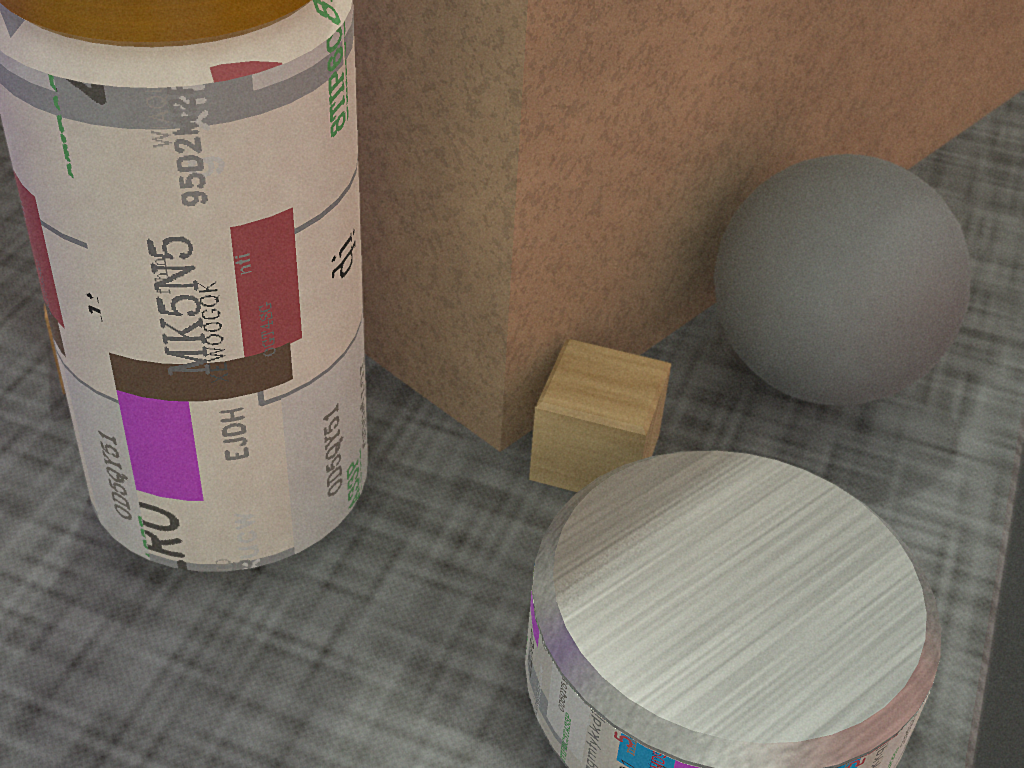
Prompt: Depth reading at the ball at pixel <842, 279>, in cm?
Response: 32.7cm

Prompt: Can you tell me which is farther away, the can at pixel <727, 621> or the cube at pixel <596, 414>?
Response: The cube

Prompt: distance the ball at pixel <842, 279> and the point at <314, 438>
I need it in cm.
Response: 13.3cm

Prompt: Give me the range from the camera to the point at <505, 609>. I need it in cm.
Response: 31.4cm

